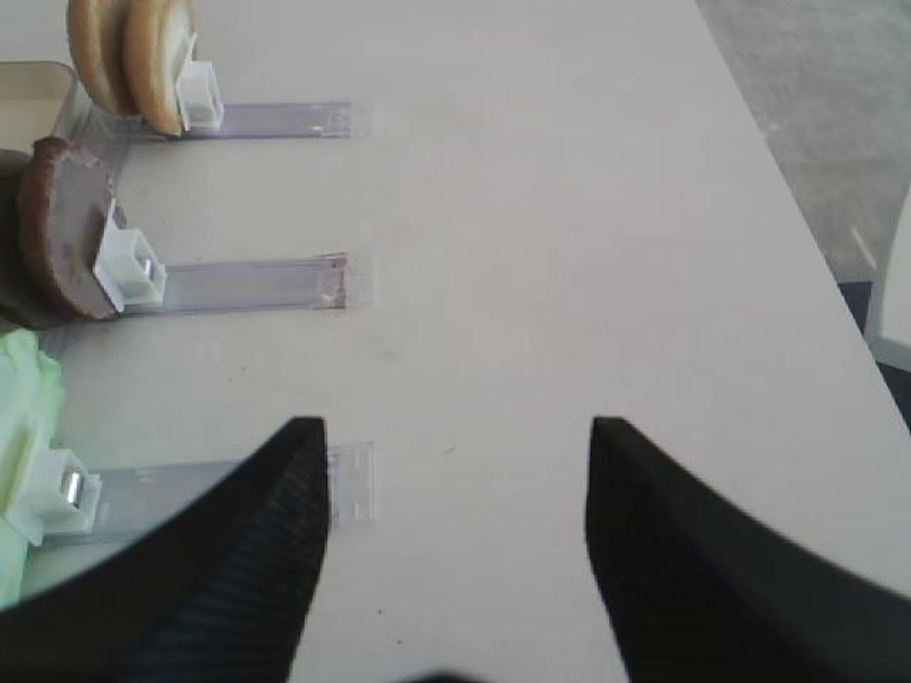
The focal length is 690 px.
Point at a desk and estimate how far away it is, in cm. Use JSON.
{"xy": [541, 214], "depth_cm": 40.9}
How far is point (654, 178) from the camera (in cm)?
43.5
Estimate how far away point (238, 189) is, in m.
0.402
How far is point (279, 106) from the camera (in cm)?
45.2
